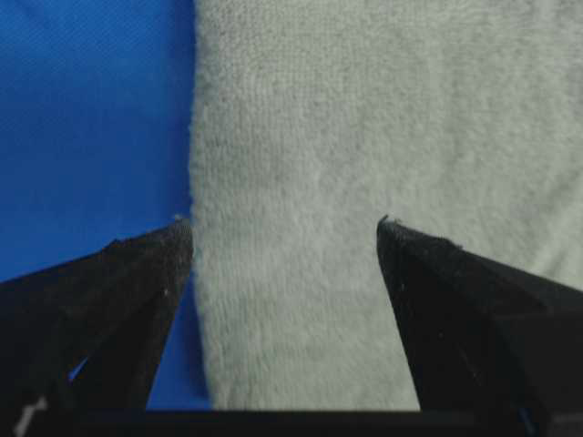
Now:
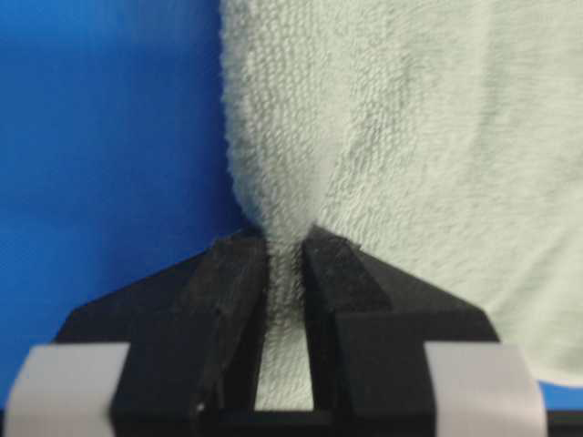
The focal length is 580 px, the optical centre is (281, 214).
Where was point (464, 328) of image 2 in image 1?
on the gripper
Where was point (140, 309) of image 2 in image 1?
on the gripper
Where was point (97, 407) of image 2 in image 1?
moved
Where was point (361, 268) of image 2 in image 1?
on the gripper
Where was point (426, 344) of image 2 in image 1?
moved
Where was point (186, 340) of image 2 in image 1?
on the gripper
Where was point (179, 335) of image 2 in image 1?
on the gripper
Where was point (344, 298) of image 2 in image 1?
on the gripper
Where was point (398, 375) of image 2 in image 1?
on the gripper
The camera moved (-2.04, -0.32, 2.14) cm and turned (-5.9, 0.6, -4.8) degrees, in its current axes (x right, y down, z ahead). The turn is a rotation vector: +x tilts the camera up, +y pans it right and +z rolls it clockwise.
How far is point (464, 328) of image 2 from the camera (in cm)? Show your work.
Match in image 1: it moves with the camera, so can't triangulate
Estimated depth ≈ 9.0 cm
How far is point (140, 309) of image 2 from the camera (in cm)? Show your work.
Match in image 1: it moves with the camera, so can't triangulate
Estimated depth ≈ 9.6 cm
